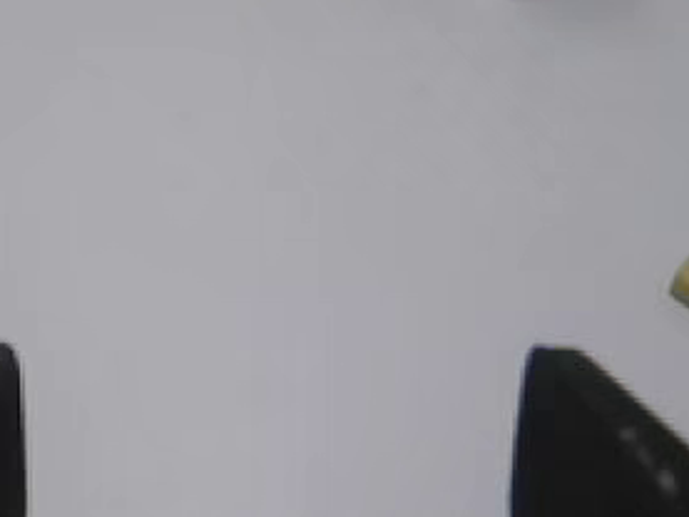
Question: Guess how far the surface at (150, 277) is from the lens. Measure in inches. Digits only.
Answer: 16

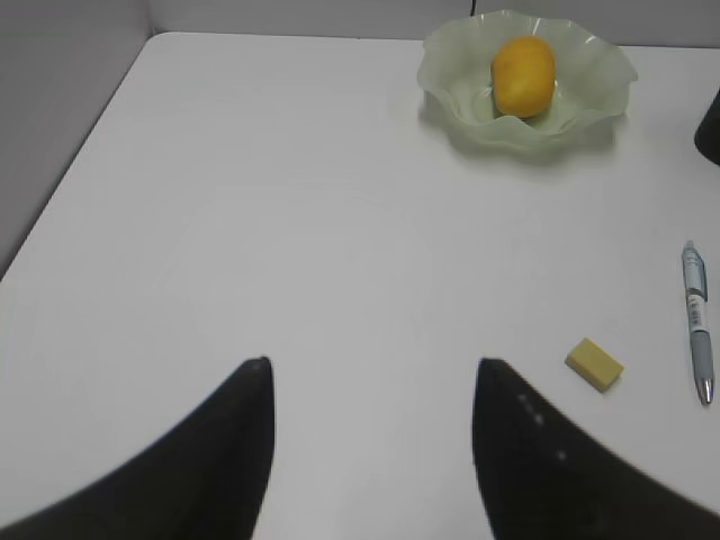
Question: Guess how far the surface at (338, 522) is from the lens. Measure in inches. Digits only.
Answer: 13

